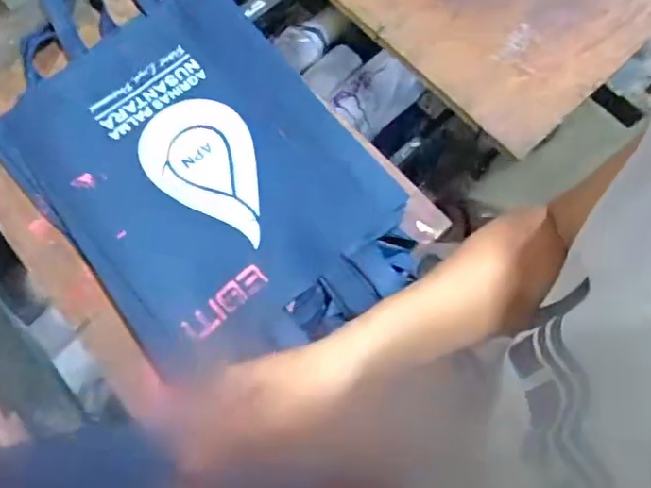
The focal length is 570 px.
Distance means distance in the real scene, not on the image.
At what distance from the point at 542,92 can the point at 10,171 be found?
2.168ft

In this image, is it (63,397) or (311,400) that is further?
(63,397)

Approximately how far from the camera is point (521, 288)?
44.6 centimetres

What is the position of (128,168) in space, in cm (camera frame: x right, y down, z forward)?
(-23.4, -9.0, 66.0)

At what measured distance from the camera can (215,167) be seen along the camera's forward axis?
0.664m

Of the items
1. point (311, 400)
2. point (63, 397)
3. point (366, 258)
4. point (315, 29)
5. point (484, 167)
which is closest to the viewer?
point (311, 400)

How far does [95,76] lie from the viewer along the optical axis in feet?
2.232

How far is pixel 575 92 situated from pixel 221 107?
0.445m

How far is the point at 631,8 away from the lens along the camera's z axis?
77.3 centimetres

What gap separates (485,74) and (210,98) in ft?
1.134

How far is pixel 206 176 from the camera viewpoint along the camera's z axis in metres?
0.659

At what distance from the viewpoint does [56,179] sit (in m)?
0.642

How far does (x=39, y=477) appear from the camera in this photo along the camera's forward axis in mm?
655

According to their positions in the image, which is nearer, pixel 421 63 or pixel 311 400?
pixel 311 400

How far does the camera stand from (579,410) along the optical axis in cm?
34.9

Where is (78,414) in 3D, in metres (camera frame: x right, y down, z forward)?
(-0.298, 0.204, 0.693)

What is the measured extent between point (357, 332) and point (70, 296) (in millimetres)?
392

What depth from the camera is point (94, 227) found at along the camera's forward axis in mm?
638

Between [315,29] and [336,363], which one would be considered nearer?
[336,363]

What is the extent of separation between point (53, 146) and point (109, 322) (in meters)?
0.221

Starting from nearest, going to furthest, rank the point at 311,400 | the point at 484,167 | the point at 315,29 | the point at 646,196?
the point at 646,196 → the point at 311,400 → the point at 484,167 → the point at 315,29

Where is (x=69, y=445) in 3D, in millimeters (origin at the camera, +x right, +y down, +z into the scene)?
(-300, 233, 675)

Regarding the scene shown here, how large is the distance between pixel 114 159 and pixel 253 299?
238mm
